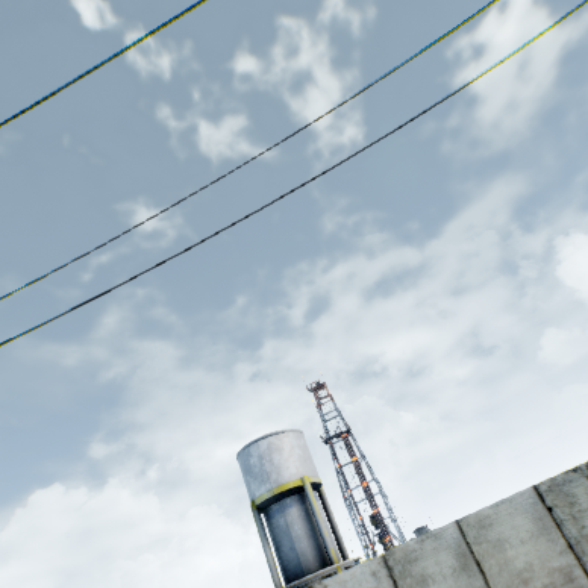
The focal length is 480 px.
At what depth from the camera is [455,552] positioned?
6.48 m

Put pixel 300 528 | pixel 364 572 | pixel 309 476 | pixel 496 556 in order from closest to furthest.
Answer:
pixel 496 556, pixel 364 572, pixel 300 528, pixel 309 476

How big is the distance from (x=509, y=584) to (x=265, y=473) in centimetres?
2085

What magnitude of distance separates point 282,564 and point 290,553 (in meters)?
0.82

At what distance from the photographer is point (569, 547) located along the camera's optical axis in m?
6.05

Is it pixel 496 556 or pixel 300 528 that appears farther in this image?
pixel 300 528

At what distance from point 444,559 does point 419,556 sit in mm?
364

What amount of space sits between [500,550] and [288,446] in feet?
69.0

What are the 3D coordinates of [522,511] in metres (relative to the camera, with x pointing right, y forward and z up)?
(3.26, 6.44, -3.12)

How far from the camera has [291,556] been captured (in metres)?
23.6

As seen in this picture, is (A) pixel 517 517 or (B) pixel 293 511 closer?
(A) pixel 517 517

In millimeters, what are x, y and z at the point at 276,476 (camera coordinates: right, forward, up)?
(-856, 25361, -9961)

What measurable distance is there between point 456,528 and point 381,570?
1273mm

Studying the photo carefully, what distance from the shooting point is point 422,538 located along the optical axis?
6.70 meters

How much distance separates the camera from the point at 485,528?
6.49 meters

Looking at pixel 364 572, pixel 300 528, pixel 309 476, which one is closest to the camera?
pixel 364 572

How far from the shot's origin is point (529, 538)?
625 centimetres

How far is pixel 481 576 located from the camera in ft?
20.5

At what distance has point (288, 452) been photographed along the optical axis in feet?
86.0

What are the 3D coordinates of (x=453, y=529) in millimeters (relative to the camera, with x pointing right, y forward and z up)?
(2342, 6618, -3457)

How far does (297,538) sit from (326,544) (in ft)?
5.10

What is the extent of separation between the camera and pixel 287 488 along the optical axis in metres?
24.9
